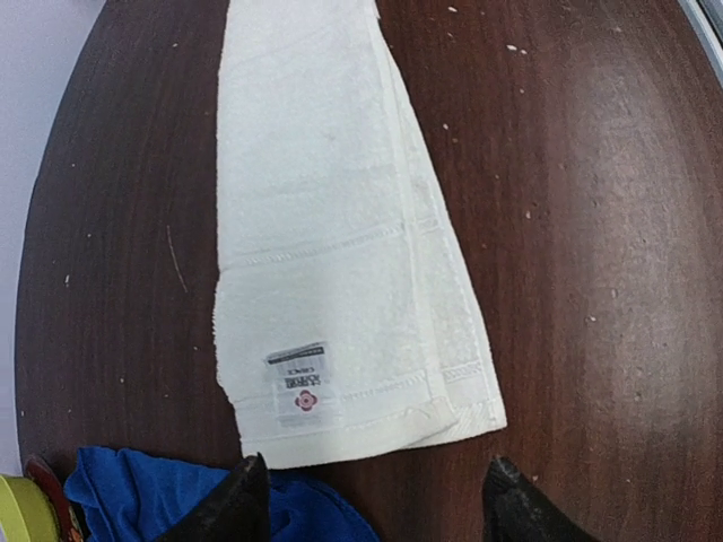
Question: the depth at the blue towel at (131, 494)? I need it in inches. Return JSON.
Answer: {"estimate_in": 8.1}

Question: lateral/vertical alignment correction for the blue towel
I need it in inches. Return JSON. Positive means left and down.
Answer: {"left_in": 6.8, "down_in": 5.3}

